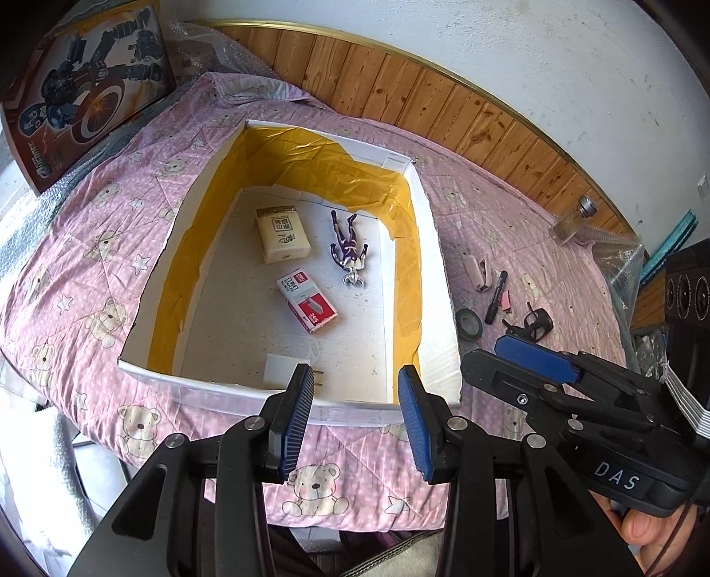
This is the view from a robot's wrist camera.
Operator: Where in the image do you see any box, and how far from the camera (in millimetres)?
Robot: x=426, y=248, 256 mm
